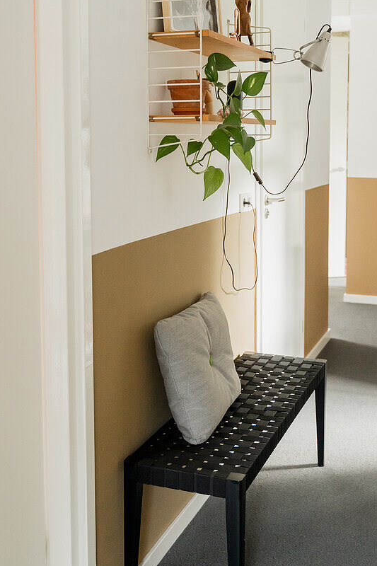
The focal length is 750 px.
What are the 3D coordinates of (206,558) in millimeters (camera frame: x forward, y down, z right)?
(2533, 921, 59)

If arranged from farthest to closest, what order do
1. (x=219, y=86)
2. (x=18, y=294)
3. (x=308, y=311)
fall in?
(x=308, y=311) → (x=219, y=86) → (x=18, y=294)

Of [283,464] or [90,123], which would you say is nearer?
[90,123]

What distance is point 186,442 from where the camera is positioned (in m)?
2.33

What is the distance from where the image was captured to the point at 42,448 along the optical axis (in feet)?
6.45

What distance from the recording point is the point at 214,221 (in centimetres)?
287

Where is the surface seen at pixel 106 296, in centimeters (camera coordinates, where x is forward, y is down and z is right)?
(207, 4, -23)

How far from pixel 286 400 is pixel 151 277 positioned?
695 mm

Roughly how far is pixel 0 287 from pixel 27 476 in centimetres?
50

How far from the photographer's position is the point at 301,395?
8.84ft

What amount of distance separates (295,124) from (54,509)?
8.80ft

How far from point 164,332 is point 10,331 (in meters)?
0.57

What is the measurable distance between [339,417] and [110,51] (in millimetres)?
2412

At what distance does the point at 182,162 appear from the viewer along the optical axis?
2530 millimetres

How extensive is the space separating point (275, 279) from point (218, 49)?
156 cm

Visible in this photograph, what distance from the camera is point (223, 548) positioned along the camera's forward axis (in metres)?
2.59

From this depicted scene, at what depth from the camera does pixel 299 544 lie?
2.63 metres

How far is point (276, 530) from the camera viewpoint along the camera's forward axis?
2.72 meters

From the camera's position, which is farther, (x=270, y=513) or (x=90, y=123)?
(x=270, y=513)

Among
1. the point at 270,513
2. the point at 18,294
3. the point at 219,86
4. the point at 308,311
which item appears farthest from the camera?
the point at 308,311

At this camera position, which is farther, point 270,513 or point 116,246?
point 270,513

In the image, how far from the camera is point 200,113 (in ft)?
7.36

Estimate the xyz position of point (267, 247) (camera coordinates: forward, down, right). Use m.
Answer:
(3.63, -0.17, 0.38)
